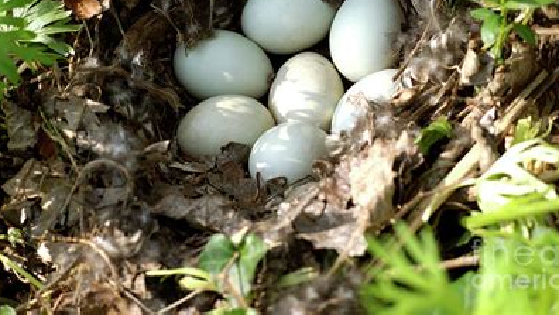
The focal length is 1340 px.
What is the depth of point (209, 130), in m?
0.823
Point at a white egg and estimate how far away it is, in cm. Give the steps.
Pixel: (222, 125)
Opposite edges: (177, 137), (268, 112)
Span in the image = √((268 − 177)² + (137 − 112)²) = 94 px
True span ≈ 5.9 cm
Distance from the camera = focal length × true span ÷ span in the image = 1340 × 5.9 ÷ 94 = 84.1 cm
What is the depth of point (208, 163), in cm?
81.5
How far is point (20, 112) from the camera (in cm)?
77.8
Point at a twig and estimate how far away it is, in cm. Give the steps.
Pixel: (476, 154)
Opposite edges: (410, 226), (548, 74)
Span in the image = √((548 − 410)² + (226 − 74)²) = 205 px
True span ≈ 10.6 cm
Distance from the camera = focal length × true span ÷ span in the image = 1340 × 10.6 ÷ 205 = 69.3 cm
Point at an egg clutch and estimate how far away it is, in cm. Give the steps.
Pixel: (295, 82)
Opposite edges: (179, 141), (400, 9)
Span in the image = √((400 − 179)² + (141 − 9)²) = 257 px
True span ≈ 16.0 cm
Distance from the camera = focal length × true span ÷ span in the image = 1340 × 16.0 ÷ 257 = 83.4 cm
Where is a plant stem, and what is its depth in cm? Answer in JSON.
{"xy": [537, 206], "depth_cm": 64.6}
